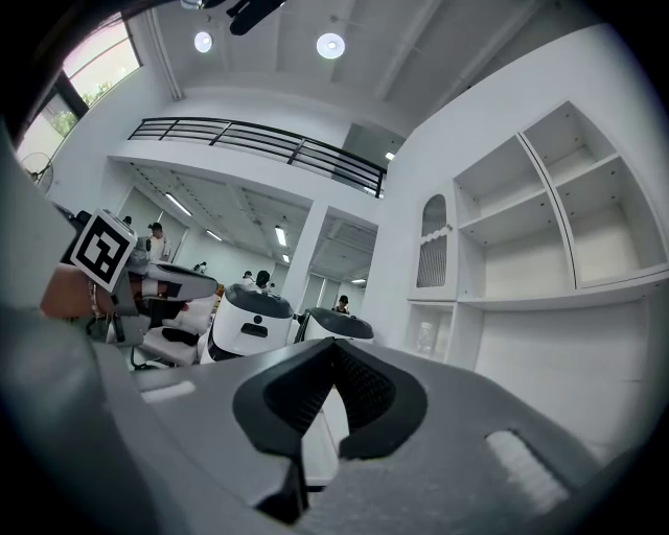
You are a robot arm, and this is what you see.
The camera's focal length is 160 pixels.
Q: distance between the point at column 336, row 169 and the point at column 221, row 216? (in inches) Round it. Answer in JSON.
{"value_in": 137}
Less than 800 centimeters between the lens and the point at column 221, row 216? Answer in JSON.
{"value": true}
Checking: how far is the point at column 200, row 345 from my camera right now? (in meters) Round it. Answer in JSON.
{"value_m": 0.86}
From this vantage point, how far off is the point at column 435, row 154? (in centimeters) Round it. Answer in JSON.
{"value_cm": 116}
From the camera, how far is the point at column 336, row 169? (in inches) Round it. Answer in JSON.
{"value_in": 93}
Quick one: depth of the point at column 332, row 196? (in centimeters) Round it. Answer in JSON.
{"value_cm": 201}
